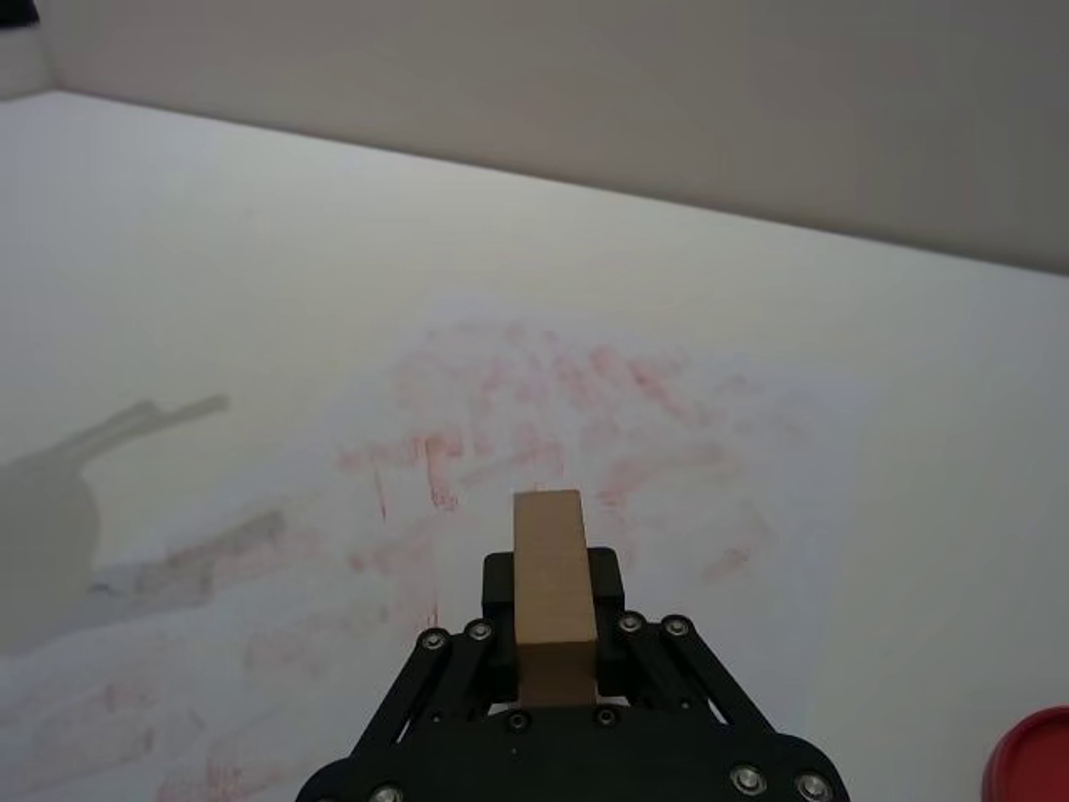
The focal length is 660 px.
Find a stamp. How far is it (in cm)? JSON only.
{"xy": [552, 577], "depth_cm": 15.8}
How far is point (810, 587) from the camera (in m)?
0.208
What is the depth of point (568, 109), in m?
0.429
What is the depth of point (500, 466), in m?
0.251
